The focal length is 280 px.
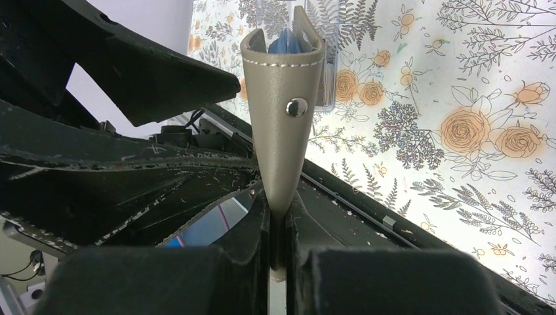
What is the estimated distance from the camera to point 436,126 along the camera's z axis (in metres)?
0.281

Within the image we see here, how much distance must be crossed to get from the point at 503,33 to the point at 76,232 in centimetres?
32.4

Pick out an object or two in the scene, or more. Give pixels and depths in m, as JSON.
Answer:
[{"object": "taupe wallet", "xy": [284, 111], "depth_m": 0.088}]

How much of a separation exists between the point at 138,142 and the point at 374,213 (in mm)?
301

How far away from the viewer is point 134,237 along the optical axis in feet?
0.431

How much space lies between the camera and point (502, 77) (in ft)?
0.782

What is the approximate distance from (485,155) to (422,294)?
28.0 cm

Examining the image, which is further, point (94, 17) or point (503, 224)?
point (503, 224)

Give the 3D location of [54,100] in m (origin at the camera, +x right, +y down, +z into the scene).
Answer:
(-0.105, -0.028, 0.130)

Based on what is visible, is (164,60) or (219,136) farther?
(219,136)

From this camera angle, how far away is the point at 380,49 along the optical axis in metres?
0.317

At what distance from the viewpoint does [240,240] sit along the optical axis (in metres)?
0.082

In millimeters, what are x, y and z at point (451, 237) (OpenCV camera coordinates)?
(170, 77, 280)

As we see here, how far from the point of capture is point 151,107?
7.14 inches

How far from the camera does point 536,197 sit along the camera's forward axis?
229 mm

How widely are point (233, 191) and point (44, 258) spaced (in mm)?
857

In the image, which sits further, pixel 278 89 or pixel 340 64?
pixel 340 64

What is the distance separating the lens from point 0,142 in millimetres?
76
